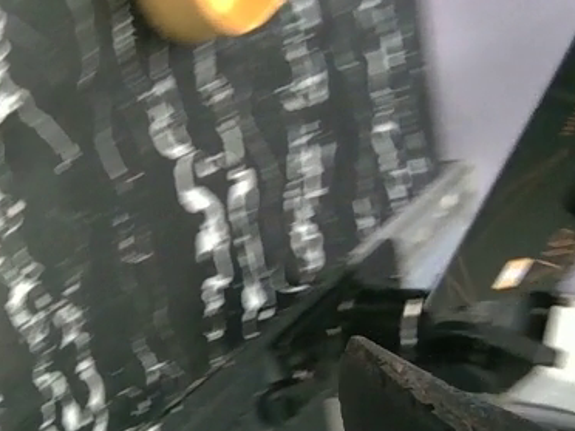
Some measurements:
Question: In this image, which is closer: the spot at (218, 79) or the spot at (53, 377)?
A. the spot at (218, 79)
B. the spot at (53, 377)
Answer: B

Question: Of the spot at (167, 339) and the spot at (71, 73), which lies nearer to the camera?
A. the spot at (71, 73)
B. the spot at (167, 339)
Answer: A

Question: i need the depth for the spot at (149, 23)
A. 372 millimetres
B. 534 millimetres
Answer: A

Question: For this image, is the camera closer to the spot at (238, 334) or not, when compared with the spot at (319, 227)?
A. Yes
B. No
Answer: A

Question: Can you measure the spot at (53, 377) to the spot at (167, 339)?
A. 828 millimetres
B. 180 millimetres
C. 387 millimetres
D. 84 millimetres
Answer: D

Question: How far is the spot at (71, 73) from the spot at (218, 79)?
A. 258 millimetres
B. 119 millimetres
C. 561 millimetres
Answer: B

